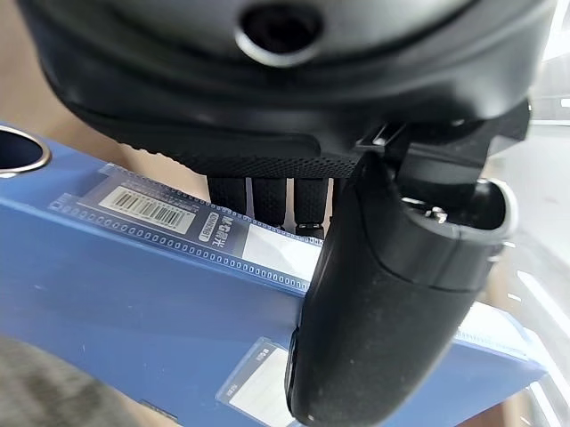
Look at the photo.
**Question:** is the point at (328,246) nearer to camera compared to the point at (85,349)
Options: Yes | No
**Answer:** Yes

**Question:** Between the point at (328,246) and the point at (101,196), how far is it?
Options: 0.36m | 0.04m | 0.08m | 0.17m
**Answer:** 0.08m

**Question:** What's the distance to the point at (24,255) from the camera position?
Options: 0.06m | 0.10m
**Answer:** 0.10m

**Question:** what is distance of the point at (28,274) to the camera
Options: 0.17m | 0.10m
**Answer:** 0.10m

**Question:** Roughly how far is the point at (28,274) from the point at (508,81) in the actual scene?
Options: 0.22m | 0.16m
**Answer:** 0.16m

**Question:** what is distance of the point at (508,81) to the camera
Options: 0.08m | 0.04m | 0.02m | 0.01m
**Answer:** 0.04m

